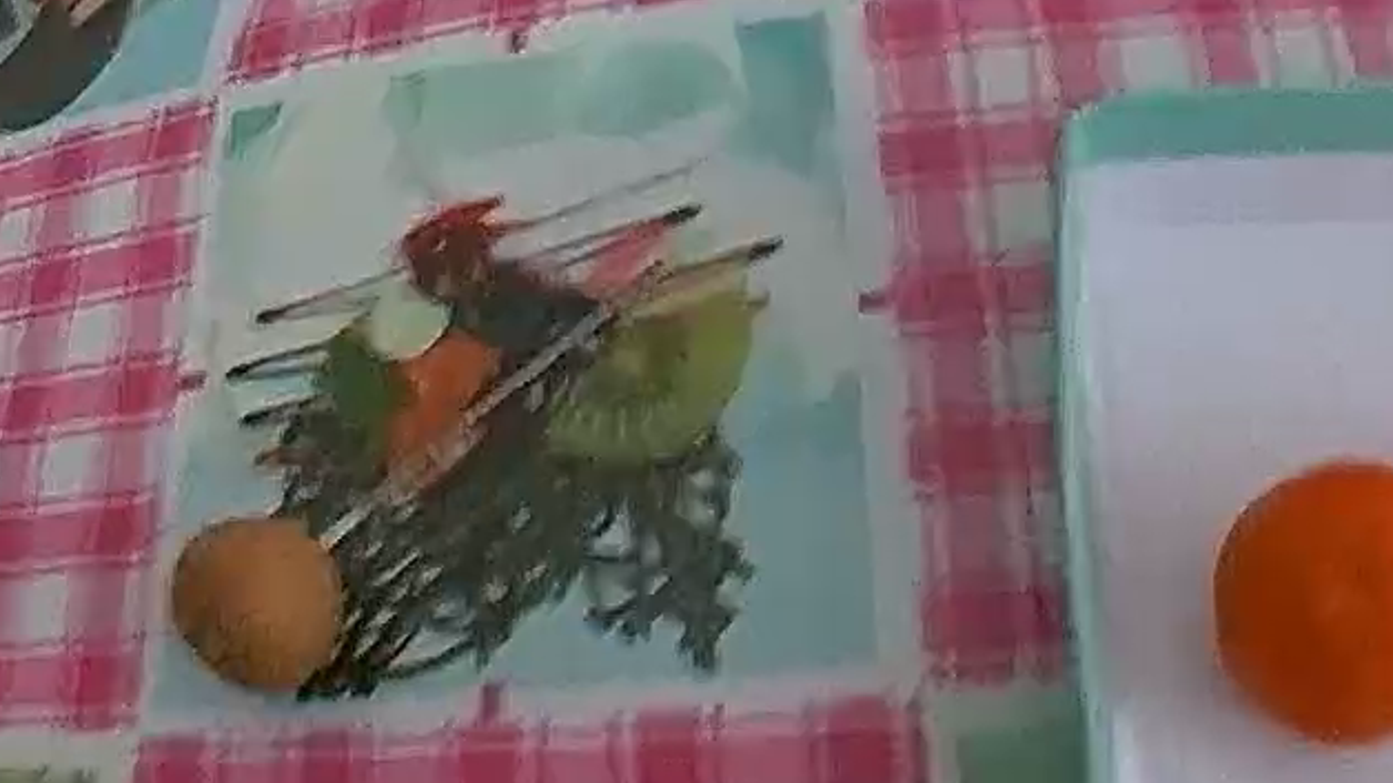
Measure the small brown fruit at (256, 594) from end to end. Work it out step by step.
Actual span ≈ 2.4 cm
Edge pixels: (256, 517), (256, 688)
Apparent span = 688 − 517 = 171 px
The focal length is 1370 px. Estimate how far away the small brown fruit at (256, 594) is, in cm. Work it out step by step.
Distance from the camera = focal length × actual span / apparent span = 1370 × 2.4 / 171 = 19.2 cm
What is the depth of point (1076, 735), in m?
0.178
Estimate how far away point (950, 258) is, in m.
0.207
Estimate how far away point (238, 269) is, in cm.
22.5
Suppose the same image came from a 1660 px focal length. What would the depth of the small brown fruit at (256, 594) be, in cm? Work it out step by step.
Distance from the camera = focal length × actual span / apparent span = 1660 × 2.4 / 171 = 23.3 cm
